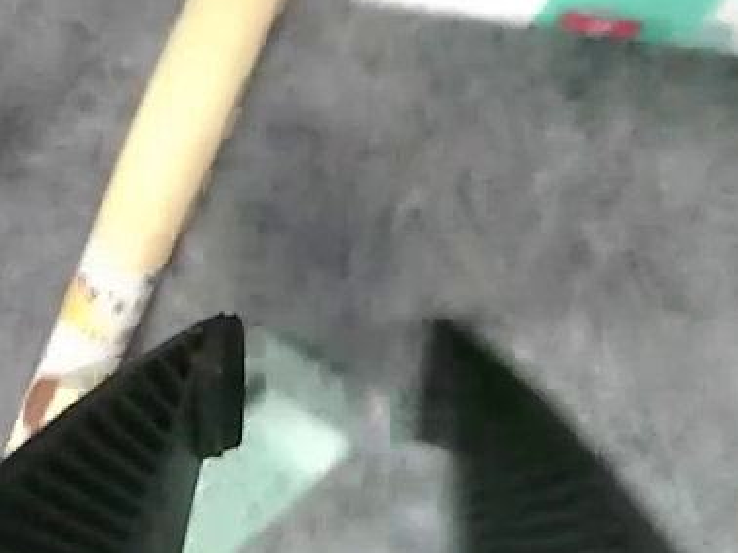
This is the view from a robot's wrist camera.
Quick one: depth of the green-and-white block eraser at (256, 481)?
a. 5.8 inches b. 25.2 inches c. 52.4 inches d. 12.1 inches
a. 5.8 inches
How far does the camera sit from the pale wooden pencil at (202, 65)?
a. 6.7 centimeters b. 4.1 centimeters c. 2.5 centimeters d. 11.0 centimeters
d. 11.0 centimeters
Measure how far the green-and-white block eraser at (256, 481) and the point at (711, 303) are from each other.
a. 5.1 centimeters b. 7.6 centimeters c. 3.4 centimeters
b. 7.6 centimeters
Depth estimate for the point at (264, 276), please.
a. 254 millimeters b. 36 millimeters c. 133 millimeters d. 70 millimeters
c. 133 millimeters
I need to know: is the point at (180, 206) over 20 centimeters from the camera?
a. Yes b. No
b. No
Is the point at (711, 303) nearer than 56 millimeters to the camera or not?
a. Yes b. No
b. No
